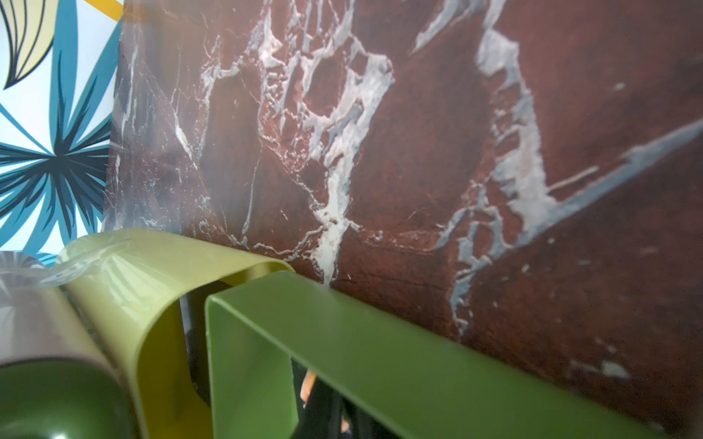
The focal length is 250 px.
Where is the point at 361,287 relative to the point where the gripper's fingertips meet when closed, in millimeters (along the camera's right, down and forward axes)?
(7, -20, 19)

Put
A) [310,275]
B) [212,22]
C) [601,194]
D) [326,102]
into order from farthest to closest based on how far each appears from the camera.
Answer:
[212,22]
[310,275]
[326,102]
[601,194]

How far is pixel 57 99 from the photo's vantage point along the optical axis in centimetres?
27.8

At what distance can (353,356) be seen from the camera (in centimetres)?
6.8

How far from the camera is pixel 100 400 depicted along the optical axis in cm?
6.7

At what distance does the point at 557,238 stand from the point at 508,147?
1.09 inches

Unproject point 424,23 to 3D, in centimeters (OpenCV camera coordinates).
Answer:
(2.7, -6.0, 8.2)

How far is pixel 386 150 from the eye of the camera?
0.318 ft

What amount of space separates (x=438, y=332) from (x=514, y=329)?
0.083 ft

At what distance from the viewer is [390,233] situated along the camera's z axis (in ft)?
0.330

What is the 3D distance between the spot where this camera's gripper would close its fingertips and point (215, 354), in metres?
0.054

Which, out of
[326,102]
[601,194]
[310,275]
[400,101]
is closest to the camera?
[601,194]

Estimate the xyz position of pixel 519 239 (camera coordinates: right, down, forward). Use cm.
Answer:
(5.3, 0.6, 7.5)

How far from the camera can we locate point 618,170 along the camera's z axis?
0.061 m

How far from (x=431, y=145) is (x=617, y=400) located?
0.084 m

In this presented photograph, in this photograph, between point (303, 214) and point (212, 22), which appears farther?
point (212, 22)

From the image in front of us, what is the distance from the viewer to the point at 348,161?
0.108m

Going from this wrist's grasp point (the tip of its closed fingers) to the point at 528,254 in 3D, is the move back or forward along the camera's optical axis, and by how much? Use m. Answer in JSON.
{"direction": "back", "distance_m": 0.021}

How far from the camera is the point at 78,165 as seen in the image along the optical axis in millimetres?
347

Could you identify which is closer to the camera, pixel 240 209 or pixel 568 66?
pixel 568 66

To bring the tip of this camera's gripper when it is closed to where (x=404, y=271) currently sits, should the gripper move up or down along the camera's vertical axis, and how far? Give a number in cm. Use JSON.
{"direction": "up", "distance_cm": 3.0}

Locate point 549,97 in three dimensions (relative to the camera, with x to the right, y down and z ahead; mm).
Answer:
(55, -30, 66)

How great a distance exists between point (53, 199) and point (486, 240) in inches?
21.99

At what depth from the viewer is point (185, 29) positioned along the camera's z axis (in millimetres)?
176

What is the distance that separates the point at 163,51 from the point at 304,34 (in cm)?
16.5

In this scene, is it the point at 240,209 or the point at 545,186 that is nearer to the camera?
the point at 545,186

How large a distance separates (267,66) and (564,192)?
0.137 metres
